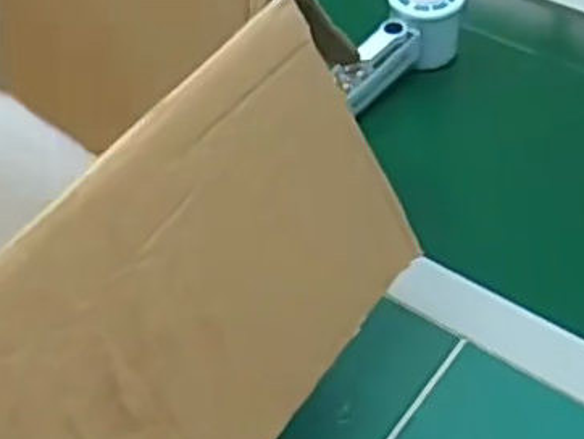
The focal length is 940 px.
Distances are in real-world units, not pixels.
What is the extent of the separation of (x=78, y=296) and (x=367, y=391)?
0.756 ft

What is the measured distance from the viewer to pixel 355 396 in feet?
1.795

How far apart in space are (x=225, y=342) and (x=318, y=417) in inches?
5.17

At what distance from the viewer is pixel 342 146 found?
0.467 m

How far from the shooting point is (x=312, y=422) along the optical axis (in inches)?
21.13

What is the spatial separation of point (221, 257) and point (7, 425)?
4.75 inches

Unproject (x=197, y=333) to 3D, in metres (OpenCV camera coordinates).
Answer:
(-0.042, 0.050, 0.415)

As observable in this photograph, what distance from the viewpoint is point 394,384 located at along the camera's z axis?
55.3cm

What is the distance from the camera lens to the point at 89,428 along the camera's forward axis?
1.235 ft

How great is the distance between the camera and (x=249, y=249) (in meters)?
0.432

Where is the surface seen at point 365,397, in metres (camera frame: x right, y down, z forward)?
(0.042, 0.102, 0.548)

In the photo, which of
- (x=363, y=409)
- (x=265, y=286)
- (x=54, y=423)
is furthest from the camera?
(x=363, y=409)

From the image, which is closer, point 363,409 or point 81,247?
point 81,247

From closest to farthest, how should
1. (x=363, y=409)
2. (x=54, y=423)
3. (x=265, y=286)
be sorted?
(x=54, y=423) → (x=265, y=286) → (x=363, y=409)

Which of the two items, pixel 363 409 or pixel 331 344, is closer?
pixel 331 344

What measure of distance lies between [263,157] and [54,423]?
152 mm

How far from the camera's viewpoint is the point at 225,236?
42.1cm

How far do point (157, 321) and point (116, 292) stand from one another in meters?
0.025

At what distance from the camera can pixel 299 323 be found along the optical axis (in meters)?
0.460

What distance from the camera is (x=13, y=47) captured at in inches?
22.02

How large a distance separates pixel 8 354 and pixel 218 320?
0.105 m

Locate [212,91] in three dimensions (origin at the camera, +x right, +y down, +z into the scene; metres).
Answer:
(-0.036, -0.057, 0.413)

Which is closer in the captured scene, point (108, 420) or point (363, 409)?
point (108, 420)
